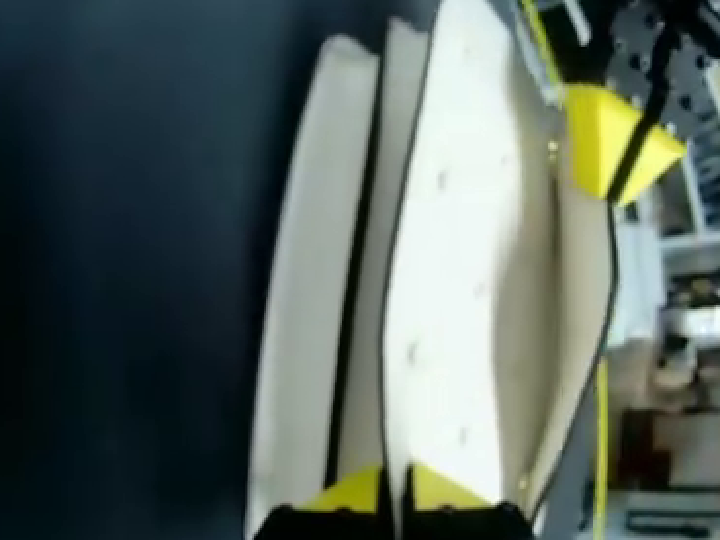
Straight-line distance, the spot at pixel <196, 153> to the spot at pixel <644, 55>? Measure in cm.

Roughly 16.3 cm.

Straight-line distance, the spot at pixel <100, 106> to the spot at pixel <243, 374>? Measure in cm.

Roughly 9.4 cm.

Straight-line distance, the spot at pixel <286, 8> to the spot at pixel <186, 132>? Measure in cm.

Roughly 8.4 cm.

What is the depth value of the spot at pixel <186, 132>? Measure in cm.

It's about 12.0 cm away.

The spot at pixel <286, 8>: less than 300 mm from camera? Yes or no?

yes

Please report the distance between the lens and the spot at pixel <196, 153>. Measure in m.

It's about 0.122 m away.

